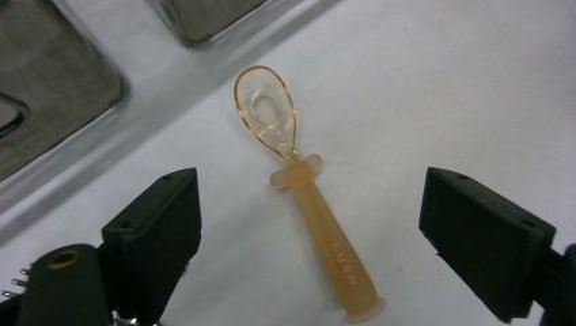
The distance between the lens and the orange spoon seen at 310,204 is 143 mm.
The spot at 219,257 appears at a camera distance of 145 mm.
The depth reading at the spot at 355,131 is 161 mm.
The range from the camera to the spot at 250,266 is 146 mm.
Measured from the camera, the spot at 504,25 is 180 mm away.
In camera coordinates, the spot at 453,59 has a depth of 173 mm.
